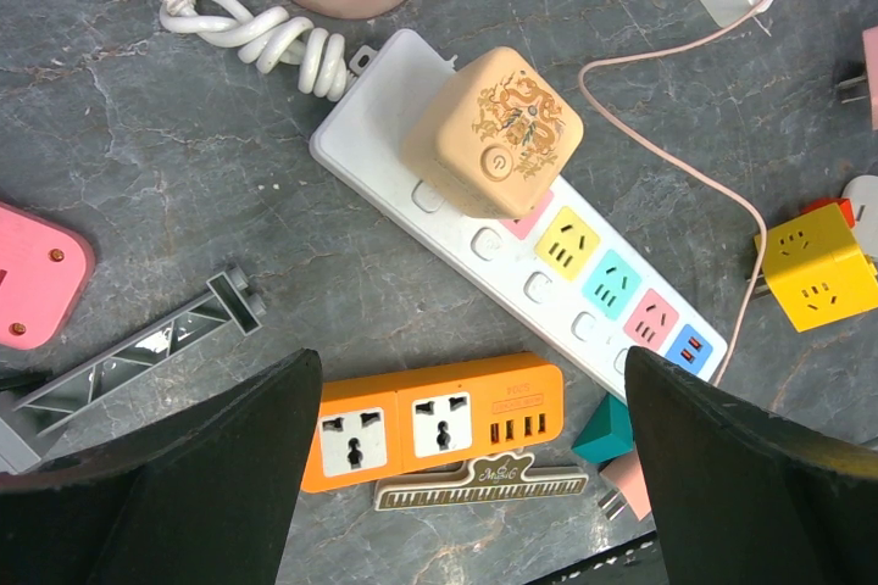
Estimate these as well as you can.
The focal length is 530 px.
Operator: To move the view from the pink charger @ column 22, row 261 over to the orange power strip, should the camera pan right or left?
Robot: Right.
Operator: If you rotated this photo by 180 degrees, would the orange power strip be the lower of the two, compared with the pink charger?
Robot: No.
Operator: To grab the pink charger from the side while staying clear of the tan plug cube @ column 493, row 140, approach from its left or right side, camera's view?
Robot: Left.
